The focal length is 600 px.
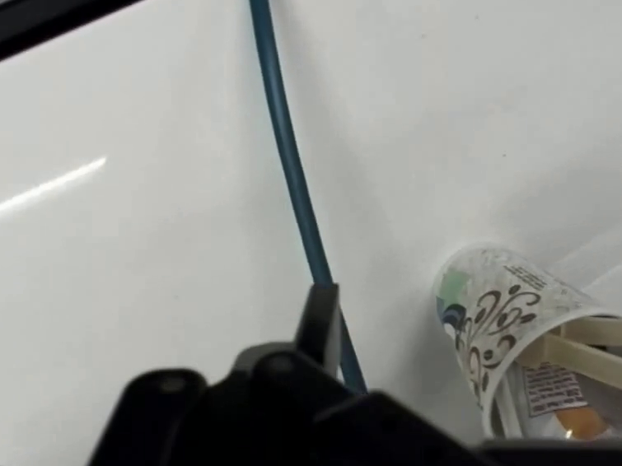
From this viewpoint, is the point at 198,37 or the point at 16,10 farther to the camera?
the point at 16,10

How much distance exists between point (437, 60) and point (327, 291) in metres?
0.196

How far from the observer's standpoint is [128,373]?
0.344 m

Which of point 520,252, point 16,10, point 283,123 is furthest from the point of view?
point 520,252

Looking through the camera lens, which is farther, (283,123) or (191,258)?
(191,258)

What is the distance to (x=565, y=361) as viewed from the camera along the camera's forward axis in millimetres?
245

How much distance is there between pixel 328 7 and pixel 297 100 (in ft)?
0.150

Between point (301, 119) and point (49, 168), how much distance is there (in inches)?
4.73

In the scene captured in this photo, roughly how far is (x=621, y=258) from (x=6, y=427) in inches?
14.57

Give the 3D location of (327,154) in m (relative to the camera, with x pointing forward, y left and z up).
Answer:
(0.316, -0.009, 0.041)

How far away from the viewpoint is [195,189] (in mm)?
313

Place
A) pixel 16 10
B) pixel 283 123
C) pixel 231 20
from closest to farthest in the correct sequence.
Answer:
1. pixel 283 123
2. pixel 231 20
3. pixel 16 10

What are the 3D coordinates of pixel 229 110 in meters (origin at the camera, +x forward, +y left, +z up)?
(0.301, 0.039, 0.059)

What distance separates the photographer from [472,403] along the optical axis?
1.272 ft

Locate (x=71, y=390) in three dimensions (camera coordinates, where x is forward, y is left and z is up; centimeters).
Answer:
(34.3, 12.8, -8.5)

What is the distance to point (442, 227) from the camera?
0.340m

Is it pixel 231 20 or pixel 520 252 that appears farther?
pixel 520 252

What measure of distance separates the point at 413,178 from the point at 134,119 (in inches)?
5.62

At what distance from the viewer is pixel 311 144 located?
31.2cm

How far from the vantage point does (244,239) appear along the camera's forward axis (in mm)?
325

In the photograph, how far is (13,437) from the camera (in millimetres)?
348

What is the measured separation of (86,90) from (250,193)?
87mm

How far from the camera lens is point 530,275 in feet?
0.951
